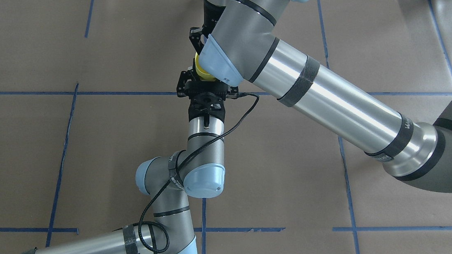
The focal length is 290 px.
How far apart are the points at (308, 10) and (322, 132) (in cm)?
45.9
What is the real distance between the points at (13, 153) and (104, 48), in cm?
41.6
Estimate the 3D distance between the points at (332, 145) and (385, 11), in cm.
56.2
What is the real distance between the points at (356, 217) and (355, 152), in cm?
18.1
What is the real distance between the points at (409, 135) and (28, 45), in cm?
107.5
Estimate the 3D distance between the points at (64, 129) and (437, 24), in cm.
127.8
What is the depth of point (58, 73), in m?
0.926
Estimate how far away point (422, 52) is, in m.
0.963
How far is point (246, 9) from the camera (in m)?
0.388
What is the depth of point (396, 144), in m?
0.413
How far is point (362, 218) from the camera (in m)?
0.768
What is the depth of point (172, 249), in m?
0.555
